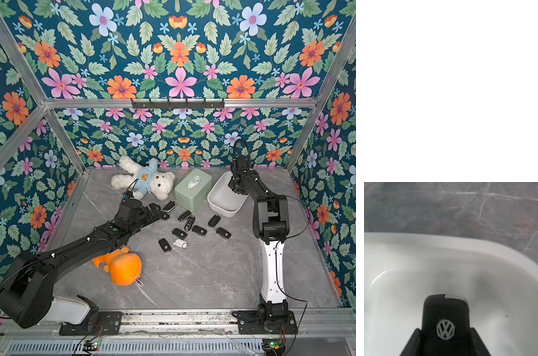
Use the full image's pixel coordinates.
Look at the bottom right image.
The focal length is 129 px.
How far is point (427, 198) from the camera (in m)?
0.141
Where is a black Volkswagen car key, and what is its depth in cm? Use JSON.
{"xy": [445, 324], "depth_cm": 7.9}
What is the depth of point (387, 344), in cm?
13.0
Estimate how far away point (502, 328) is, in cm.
11.9
